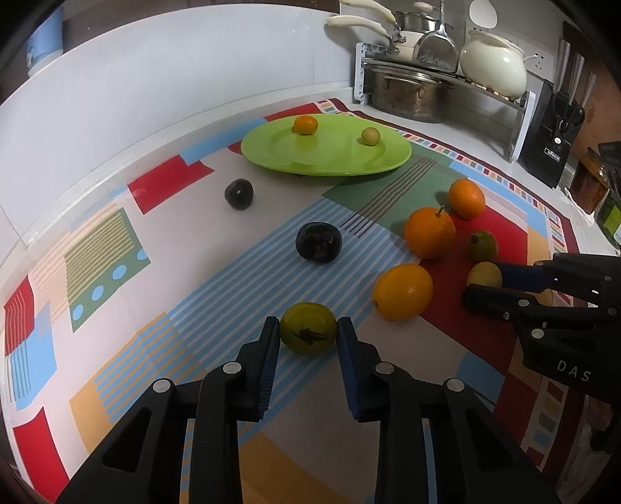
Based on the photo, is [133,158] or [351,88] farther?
[351,88]

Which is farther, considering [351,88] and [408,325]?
[351,88]

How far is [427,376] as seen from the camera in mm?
113

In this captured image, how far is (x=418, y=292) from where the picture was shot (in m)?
0.12

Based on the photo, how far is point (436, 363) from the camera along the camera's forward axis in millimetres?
117

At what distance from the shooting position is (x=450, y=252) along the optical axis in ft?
0.56

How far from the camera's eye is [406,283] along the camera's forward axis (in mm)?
122

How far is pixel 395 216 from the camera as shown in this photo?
20.0cm

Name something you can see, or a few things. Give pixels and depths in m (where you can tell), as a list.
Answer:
- black knife block (550, 135)
- small orange fruit (305, 125): 0.302 m
- small pale fruit (370, 137): 0.277 m
- green plate (330, 159): 0.263 m
- patterned cloth (193, 240): 0.188 m
- metal rack (446, 78)

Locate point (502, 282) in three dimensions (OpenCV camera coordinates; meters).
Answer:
(0.134, 0.014, 0.124)

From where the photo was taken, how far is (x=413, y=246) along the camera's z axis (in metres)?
0.16

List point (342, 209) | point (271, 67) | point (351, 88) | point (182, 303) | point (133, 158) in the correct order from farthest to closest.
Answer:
point (351, 88) > point (271, 67) > point (133, 158) > point (342, 209) > point (182, 303)

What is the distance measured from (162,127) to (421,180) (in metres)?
0.35

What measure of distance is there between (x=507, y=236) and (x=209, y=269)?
28.5 cm

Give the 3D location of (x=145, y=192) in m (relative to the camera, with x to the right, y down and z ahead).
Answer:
(-0.205, -0.088, 0.241)

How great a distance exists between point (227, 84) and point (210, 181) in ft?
0.61

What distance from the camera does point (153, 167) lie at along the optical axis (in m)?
0.26

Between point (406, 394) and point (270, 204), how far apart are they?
19.1cm
